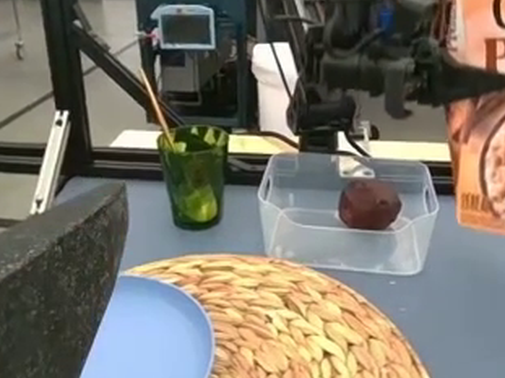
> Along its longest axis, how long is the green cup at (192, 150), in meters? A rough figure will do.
About 0.13 meters.
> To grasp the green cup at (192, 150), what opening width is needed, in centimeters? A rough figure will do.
Just about 7 centimeters.
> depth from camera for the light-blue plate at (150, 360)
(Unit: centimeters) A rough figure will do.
I'd estimate 43 centimeters.
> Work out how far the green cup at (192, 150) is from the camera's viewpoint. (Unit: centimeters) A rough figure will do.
68 centimeters or so.
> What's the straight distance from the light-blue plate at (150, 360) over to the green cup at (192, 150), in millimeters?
Just about 294 millimeters.
